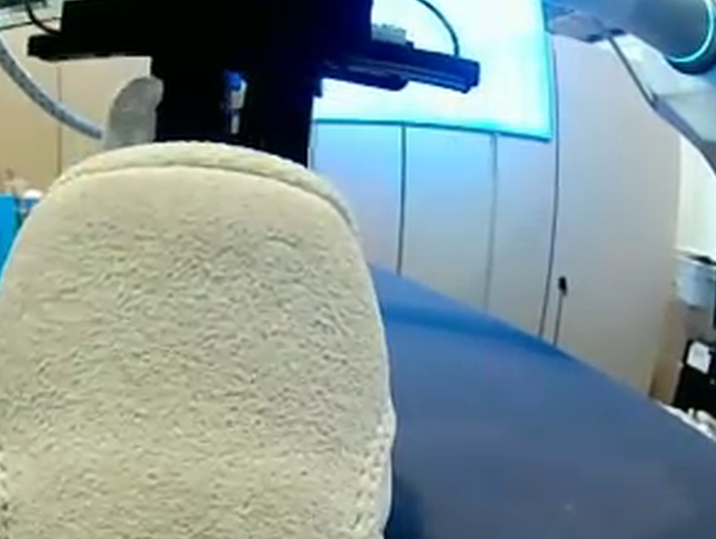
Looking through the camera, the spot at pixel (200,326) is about 6.5 centimeters away.
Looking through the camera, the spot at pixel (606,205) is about 248.9 centimeters away.
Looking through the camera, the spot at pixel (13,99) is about 209.4 centimeters away.
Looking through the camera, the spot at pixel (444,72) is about 15.0 centimeters away.
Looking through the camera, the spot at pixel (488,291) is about 241.0 centimeters away.
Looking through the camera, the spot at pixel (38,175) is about 215.1 centimeters away.
